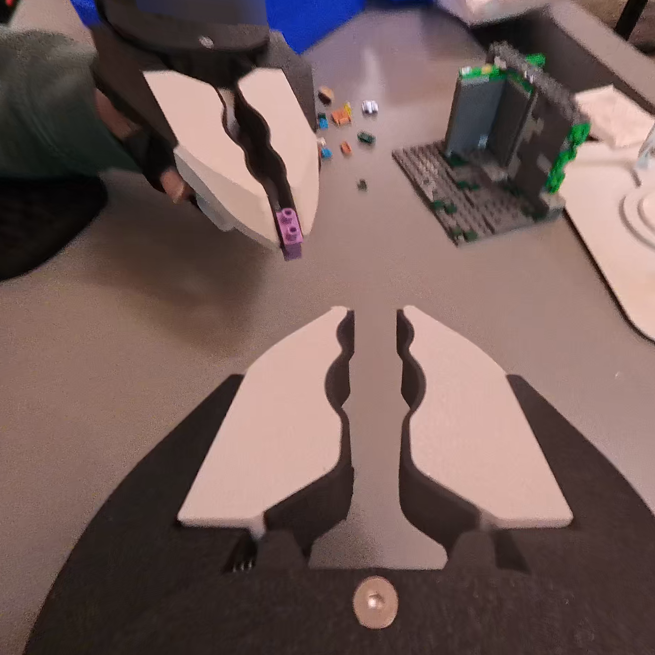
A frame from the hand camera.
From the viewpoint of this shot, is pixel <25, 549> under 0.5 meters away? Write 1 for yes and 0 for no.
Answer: 1
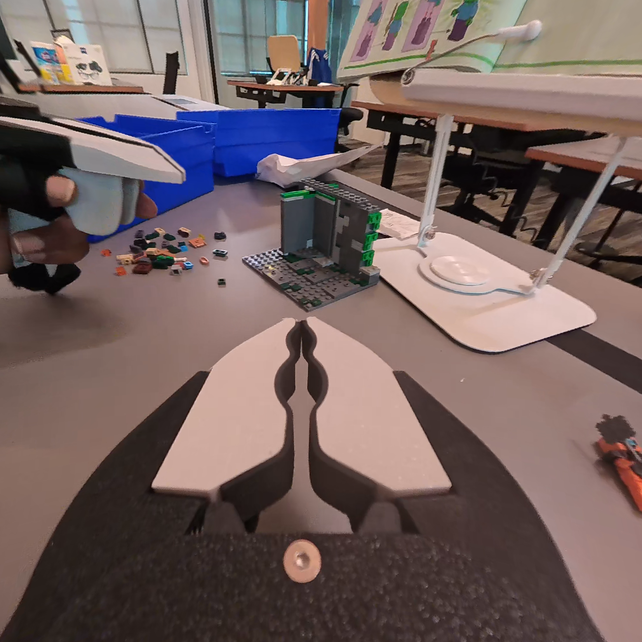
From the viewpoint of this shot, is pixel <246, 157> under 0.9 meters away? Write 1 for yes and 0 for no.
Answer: 1
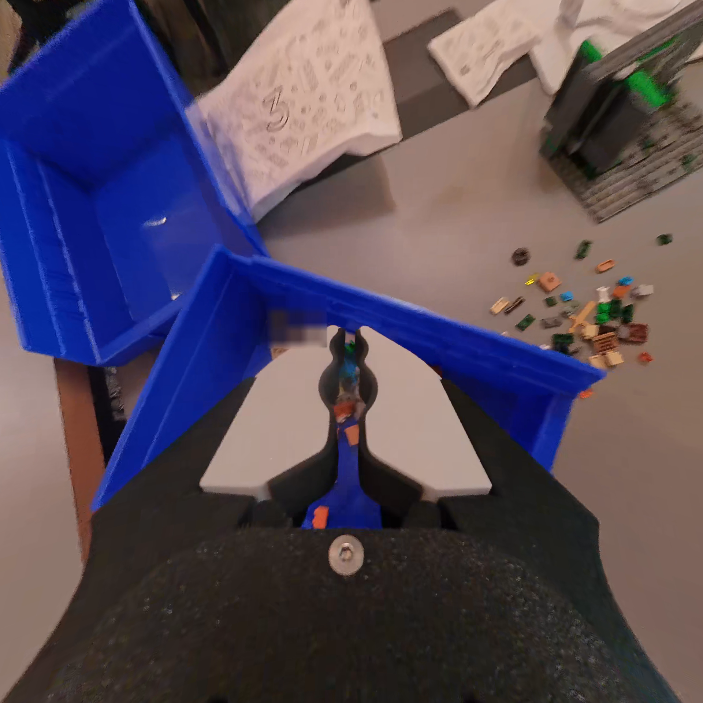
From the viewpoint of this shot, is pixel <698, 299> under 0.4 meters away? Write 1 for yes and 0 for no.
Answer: 1
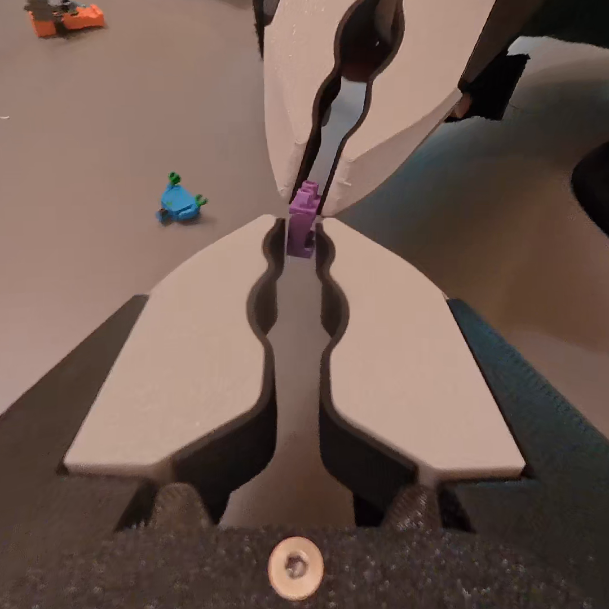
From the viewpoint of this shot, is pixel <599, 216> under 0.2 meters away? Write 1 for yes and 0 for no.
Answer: 0
